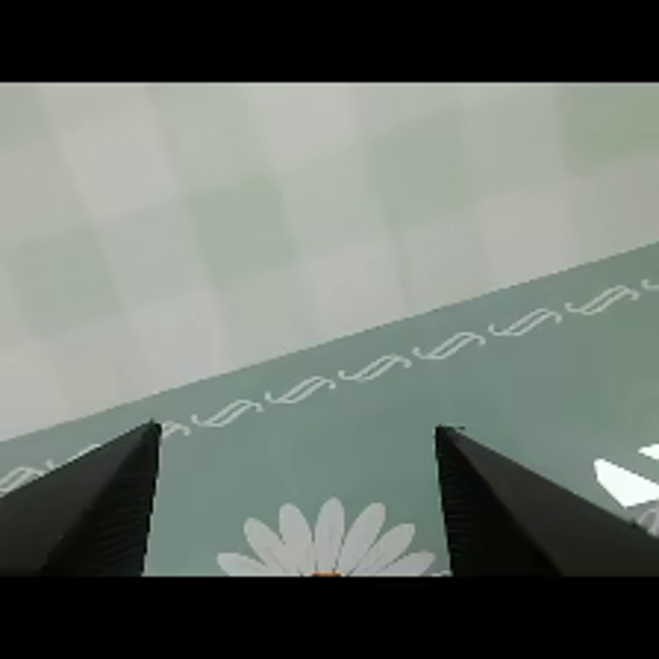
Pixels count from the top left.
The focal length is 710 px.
The camera depth at pixel x=413, y=489 is 34 centimeters.
The camera depth at pixel x=119, y=333 is 30 centimeters.
The camera depth at pixel x=442, y=551 is 35 centimeters.
The camera depth at pixel x=239, y=522 is 34 centimeters.
The camera depth at pixel x=425, y=198 is 29 centimeters.
The camera depth at pixel x=442, y=339 is 31 centimeters.
The depth of pixel x=422, y=369 is 32 centimeters.
The estimated distance from pixel x=239, y=522 to pixel x=119, y=333 is 11 centimeters.
